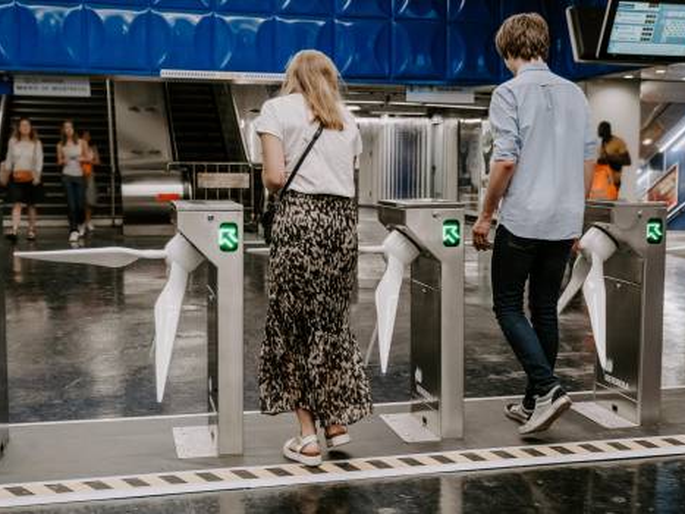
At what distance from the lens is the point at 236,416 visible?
3659mm

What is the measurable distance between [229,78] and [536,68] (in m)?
9.38

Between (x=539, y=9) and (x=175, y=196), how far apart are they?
5.99 m

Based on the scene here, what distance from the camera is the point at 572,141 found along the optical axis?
381 centimetres

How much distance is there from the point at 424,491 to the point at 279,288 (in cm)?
88

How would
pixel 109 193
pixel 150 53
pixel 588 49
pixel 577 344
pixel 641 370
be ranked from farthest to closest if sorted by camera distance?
1. pixel 109 193
2. pixel 150 53
3. pixel 588 49
4. pixel 577 344
5. pixel 641 370

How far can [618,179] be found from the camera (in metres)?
8.99

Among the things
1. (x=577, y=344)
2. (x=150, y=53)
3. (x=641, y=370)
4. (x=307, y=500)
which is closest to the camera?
(x=307, y=500)

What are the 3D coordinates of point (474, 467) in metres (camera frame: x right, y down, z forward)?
(0.48, 0.77, 3.54)

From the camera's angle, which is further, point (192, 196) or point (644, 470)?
point (192, 196)

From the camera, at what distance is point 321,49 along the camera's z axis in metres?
13.1

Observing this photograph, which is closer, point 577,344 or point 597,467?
point 597,467

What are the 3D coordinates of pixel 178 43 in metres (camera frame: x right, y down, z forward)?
(-2.12, -2.75, 12.67)

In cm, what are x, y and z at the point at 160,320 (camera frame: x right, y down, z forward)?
(-68, 24, 370)

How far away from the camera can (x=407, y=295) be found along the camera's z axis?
27.7 ft

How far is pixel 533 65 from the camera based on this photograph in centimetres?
386

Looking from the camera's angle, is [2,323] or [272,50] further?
[272,50]

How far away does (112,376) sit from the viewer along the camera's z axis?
5.22 metres

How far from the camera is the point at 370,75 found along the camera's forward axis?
13308mm

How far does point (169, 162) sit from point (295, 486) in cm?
1311

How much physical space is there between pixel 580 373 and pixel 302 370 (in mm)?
2276

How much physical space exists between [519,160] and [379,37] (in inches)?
386

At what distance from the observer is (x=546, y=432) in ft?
13.2
